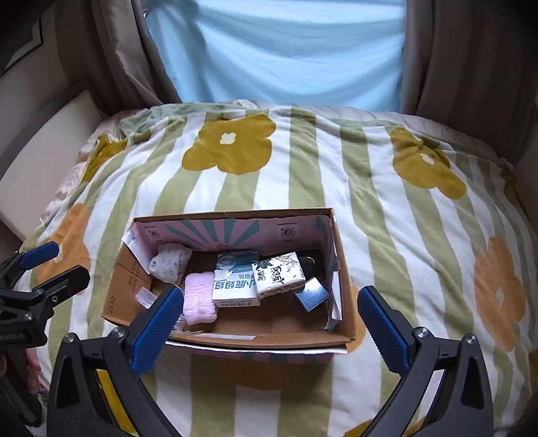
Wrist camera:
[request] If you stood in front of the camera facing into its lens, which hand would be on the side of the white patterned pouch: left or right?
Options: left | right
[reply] right
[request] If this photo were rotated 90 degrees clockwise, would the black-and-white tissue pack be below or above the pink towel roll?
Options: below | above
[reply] below
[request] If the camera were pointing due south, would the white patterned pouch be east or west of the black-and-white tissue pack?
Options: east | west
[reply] east
